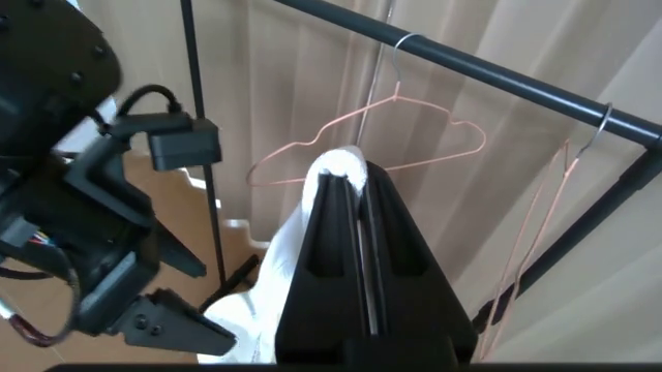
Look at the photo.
the spot at 257,212 or the spot at 256,151 nearer to camera
Answer in a sentence. Comparing the spot at 257,212 and the spot at 256,151, the smaller distance from the camera belongs to the spot at 256,151.
How much extra distance from the camera does the spot at 204,231 have compared with the spot at 295,141 (meters)? Answer in a sentence. Taking the spot at 295,141 as the reference, the spot at 204,231 is farther away by 0.584 metres.
How far back from the spot at 264,85 is the spot at 239,196 along the optical axis (meters)? Answer in a sentence. Along the optical axis, the spot at 239,196 is offset behind the spot at 264,85 by 0.473 metres.
